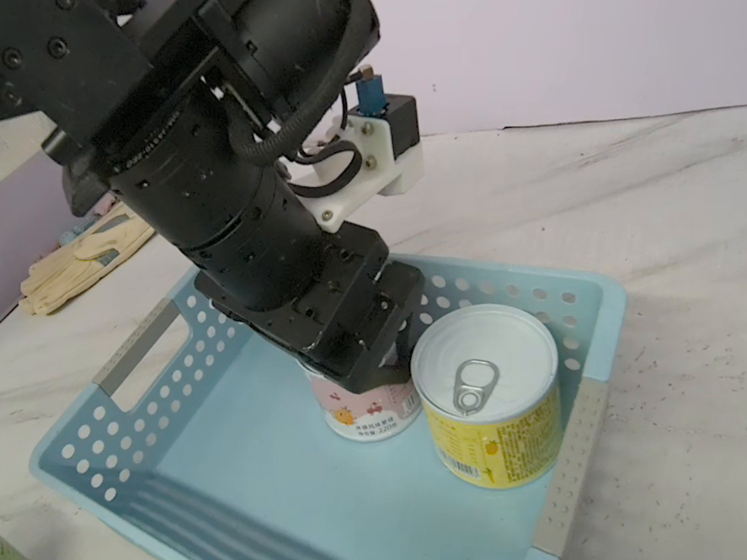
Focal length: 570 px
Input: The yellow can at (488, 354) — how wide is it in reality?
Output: 6.5 cm.
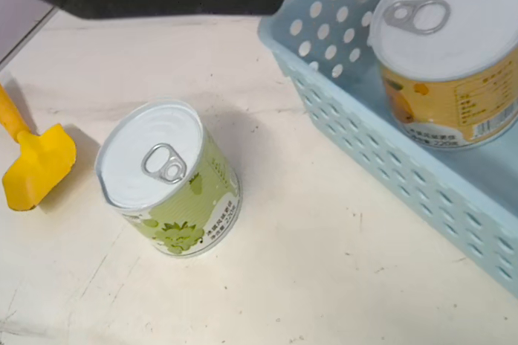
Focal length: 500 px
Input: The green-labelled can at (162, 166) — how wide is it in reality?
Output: 6.8 cm.
